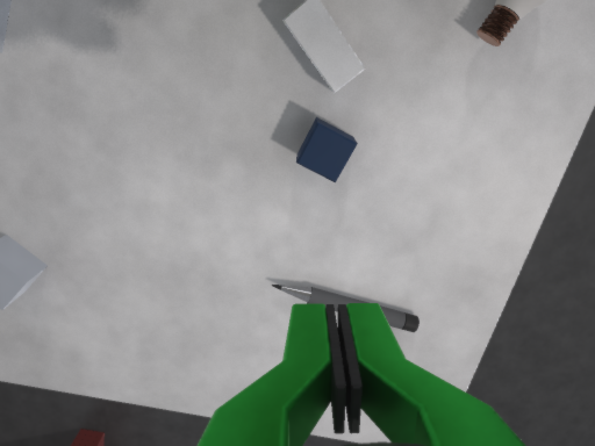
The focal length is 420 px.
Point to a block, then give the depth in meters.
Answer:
[325, 150], 0.265 meters

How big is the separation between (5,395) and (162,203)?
139.0cm

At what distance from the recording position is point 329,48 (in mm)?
246

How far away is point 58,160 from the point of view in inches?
11.84

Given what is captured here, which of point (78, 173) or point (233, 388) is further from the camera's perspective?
point (233, 388)

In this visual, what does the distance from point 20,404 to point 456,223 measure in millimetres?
1516

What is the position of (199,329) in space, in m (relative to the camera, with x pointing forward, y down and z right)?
(0.350, 0.089, -0.082)

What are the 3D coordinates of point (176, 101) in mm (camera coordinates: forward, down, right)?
(284, -83, -83)

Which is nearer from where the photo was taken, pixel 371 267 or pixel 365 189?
pixel 365 189

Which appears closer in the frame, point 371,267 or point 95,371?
point 371,267

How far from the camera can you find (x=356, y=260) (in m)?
0.324

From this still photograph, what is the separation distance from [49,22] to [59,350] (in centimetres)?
26.0

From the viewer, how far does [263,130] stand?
290 millimetres

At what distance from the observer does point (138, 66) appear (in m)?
0.277

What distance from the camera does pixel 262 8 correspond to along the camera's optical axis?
0.263 m

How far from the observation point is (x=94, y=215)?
315 mm

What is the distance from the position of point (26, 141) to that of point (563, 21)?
1.202 feet

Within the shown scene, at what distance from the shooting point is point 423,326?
345 mm

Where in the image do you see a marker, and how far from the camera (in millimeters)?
(332,297), 324 millimeters
